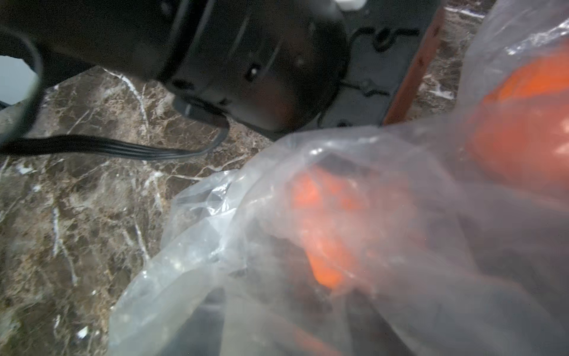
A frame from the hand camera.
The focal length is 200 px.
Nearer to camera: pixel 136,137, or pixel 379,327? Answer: pixel 379,327
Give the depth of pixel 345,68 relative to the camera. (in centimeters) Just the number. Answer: 8
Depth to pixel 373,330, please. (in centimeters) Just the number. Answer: 7
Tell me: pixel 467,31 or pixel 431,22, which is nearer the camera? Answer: pixel 431,22
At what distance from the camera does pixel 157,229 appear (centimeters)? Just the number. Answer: 17
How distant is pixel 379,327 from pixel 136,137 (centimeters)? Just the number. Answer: 26
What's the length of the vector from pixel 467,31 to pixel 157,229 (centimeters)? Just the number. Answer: 36
